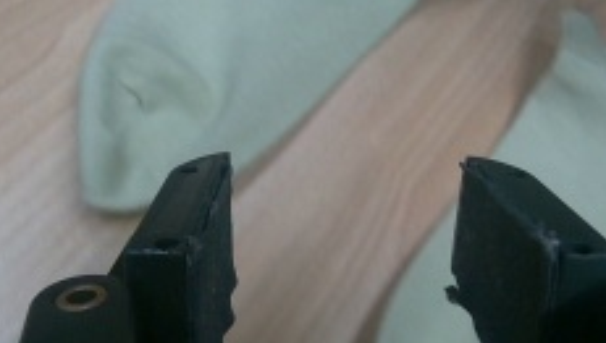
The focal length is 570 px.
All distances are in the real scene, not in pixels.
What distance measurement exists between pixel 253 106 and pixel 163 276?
11.8cm

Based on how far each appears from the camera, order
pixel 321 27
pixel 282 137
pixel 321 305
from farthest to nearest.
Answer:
pixel 321 27 > pixel 282 137 > pixel 321 305

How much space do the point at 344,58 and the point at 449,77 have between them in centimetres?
3.7

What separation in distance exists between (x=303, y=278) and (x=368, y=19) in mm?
98

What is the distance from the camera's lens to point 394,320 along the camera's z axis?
0.520 feet

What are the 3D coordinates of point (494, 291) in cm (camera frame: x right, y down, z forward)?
(2.9, 1.8, 8.7)

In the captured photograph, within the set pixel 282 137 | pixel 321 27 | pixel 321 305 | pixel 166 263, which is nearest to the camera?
pixel 166 263

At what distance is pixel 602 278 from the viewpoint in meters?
0.07

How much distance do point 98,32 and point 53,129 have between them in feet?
0.13

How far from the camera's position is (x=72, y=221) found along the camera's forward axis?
0.527ft

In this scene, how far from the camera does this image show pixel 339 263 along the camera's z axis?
16.6 centimetres

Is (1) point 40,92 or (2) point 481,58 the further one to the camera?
(2) point 481,58

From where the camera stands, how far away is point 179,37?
0.19 metres

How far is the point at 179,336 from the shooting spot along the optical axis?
7.3cm

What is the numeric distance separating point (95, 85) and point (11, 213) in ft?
0.16

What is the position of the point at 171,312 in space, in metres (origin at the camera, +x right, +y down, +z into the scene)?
(-0.017, 0.018, 0.073)

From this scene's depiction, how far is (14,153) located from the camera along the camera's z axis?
167mm

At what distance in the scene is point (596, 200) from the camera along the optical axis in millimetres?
183

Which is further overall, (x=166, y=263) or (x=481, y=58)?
(x=481, y=58)

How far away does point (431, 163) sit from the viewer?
18.4cm

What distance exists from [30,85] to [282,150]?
8.1 cm

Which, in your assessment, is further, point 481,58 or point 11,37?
point 481,58

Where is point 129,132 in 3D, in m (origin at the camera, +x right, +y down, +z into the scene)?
(-0.053, -0.012, 0.175)
